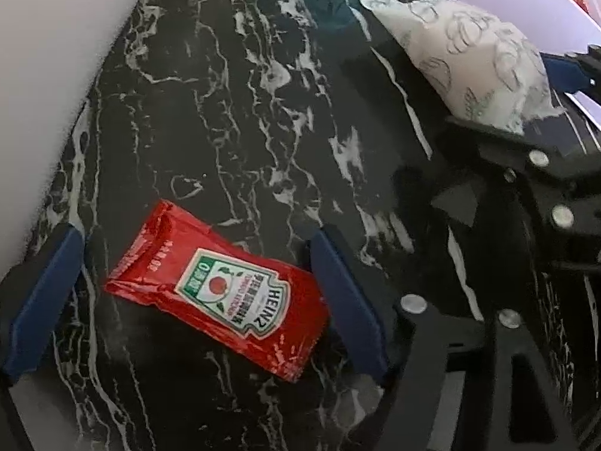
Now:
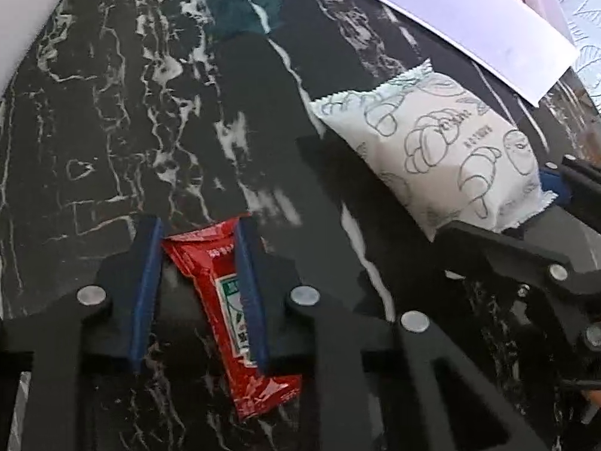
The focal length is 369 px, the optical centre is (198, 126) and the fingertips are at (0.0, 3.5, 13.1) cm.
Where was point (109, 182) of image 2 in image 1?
[221, 203]
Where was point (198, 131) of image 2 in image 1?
[312, 148]
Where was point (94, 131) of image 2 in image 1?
[200, 143]
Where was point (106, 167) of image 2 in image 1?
[216, 186]
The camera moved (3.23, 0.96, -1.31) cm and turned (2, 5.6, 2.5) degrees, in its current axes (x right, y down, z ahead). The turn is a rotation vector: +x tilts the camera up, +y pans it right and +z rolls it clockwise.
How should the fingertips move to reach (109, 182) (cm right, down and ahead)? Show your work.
Match in image 1: (221, 203)
Lens distortion: small
With the camera's turn undone = (221, 203) rotated by (-2, -5.6, -2.5) degrees = (189, 216)
Disparity in x = 189 − 109 = 80 px
Pixels from centre = 189 − 198 = -9 px
Depth = (focal length × move right − pixels from centre × move ahead) / disparity = (369 × 3.23 − (-9) × (-1.31)) / 80 = (1191.87 − 11.79) / 80 = 1180.08 / 80 = 14.8 cm
Right of the camera = (x − centre x) × depth / focal length = (109 − 198) × 14.8 / 369 = -3.6 cm
Down from the camera = (y − centre y) × depth / focal length = (182 − 126) × 14.8 / 369 = 2.2 cm
Offset = (right, down, depth) − fingertips = (-3.6, 2.2, 14.8) − (0.0, 3.5, 13.1) = (-3.6, -1.3, 1.7) cm
Between the fingers? no
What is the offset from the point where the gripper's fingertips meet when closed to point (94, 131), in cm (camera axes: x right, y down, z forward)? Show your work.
Match in image 1: (200, 143)
Lens distortion: small
With the camera's turn undone = (200, 143) rotated by (-2, -5.6, -2.5) degrees = (165, 157)
Disparity in x = 165 − 94 = 71 px
Pixels from centre = 165 − 198 = -33 px
Depth = (focal length × move right − pixels from centre × move ahead) / disparity = (369 × 3.23 − (-33) × (-1.31)) / 71 = (1191.87 − 43.23) / 71 = 1148.64 / 71 = 16.2 cm
Right of the camera ≈ -4.7 cm
Down from the camera ≈ 0.3 cm
Offset = (right, down, depth) − fingertips = (-4.7, 0.3, 16.2) − (0.0, 3.5, 13.1) = (-4.7, -3.2, 3.1) cm
Between the fingers? no
